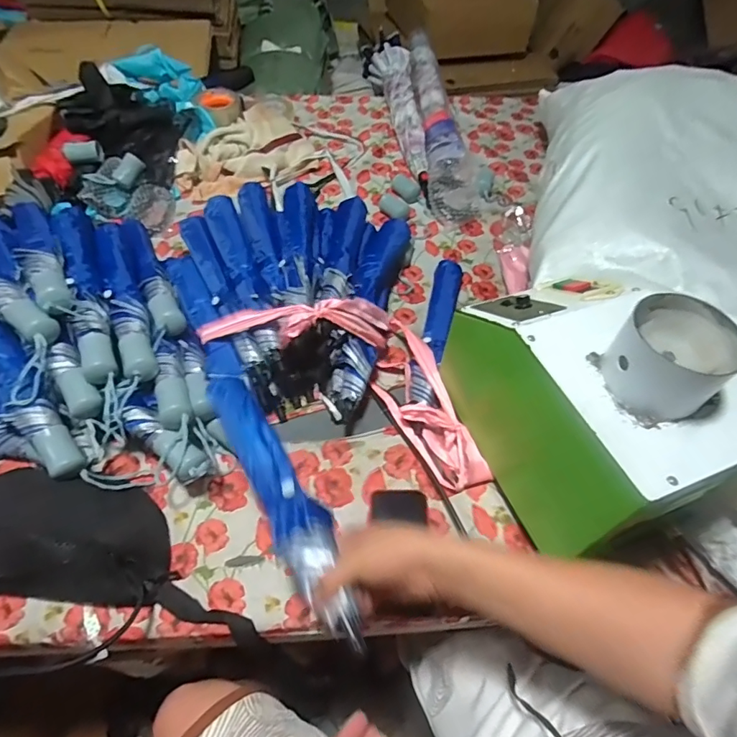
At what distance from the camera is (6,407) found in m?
0.552

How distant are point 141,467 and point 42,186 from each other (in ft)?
1.844

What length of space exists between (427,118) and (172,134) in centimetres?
55.4

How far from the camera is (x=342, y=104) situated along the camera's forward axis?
3.783 ft

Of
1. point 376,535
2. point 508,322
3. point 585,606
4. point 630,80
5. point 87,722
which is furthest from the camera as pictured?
point 87,722

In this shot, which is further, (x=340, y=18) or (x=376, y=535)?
(x=340, y=18)

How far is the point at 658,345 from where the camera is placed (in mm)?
416

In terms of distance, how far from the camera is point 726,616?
0.337m

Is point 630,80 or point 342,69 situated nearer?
point 630,80

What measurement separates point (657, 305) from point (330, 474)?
1.344 feet

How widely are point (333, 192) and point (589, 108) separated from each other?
47.9 centimetres

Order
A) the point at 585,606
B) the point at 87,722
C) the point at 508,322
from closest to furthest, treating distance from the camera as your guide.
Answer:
1. the point at 585,606
2. the point at 508,322
3. the point at 87,722

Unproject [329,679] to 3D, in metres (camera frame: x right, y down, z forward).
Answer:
(-0.089, 0.707, 1.078)

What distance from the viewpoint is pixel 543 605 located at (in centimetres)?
37.9

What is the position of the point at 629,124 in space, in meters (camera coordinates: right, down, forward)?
(0.419, -0.391, 0.761)

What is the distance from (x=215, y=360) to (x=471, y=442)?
355 mm

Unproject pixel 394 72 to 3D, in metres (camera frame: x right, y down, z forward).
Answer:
(0.060, -0.699, 1.122)

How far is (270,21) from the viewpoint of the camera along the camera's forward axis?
1.535 meters

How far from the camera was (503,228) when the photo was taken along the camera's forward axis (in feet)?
2.989

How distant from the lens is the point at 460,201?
925 millimetres

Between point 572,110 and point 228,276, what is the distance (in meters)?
0.674

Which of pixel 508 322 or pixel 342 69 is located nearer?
pixel 508 322

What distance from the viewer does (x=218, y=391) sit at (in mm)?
549
